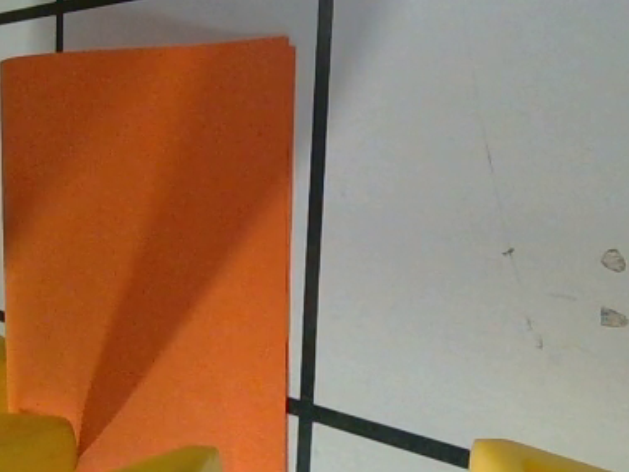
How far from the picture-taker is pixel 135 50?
173 mm

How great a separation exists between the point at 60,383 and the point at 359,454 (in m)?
0.09

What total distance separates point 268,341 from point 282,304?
10 mm

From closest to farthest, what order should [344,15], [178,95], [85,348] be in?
[344,15] → [178,95] → [85,348]

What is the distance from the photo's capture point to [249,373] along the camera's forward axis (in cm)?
15.7

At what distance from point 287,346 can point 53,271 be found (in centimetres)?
7.5

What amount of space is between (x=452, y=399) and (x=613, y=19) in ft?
0.24

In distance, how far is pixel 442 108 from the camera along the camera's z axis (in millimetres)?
126

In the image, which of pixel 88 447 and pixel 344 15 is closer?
pixel 344 15

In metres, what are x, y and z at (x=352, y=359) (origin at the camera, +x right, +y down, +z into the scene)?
(0.008, 0.027, 0.141)

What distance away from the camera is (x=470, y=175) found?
0.12 m

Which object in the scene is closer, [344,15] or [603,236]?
[603,236]

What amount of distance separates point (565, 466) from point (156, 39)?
143mm

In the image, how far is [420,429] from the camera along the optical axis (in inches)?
5.18

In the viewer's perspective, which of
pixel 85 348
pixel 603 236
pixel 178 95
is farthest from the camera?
pixel 85 348

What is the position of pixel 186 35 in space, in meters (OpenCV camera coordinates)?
(-0.032, -0.051, 0.167)

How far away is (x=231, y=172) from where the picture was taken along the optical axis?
155 millimetres

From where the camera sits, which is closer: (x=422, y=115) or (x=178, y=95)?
(x=422, y=115)

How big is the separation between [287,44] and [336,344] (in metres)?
0.07

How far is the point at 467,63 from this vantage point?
0.402ft

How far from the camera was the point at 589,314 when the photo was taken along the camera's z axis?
4.38 inches

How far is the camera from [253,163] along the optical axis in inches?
6.02

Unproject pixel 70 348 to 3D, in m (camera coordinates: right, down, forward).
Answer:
(-0.068, 0.031, 0.183)
